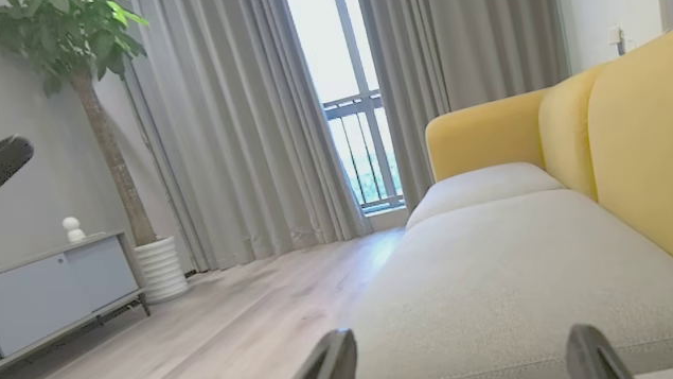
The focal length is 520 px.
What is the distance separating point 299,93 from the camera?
12.786 feet

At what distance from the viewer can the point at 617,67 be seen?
3.886ft

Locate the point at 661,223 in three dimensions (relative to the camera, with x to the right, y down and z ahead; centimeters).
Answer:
(55.8, 4.6, 82.4)

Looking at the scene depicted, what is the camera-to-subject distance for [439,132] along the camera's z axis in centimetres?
281.8

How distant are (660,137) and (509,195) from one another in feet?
2.666

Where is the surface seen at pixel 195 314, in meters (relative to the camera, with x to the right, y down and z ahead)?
(-0.718, 0.648, 2.830)

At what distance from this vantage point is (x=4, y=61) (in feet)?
10.911

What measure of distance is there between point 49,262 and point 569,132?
230.3cm

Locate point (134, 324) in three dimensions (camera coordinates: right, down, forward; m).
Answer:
(-1.088, 0.740, 3.040)

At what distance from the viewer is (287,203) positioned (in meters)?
4.008

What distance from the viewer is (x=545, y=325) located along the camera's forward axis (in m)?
0.563

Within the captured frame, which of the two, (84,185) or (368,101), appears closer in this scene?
(84,185)

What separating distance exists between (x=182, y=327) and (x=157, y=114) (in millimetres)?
1974

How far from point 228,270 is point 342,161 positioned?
3.712ft

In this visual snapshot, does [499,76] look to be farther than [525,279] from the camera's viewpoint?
Yes

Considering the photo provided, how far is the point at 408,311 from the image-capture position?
0.738 m

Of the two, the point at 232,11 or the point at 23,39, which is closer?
the point at 23,39

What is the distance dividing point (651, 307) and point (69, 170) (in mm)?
3480

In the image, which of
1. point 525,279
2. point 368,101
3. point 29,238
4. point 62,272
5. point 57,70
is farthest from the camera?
point 368,101

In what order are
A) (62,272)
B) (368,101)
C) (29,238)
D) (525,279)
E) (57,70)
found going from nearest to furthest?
(525,279) < (62,272) < (29,238) < (57,70) < (368,101)

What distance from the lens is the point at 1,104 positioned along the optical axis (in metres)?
3.217

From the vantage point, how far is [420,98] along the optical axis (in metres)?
3.666

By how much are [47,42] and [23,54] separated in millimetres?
204
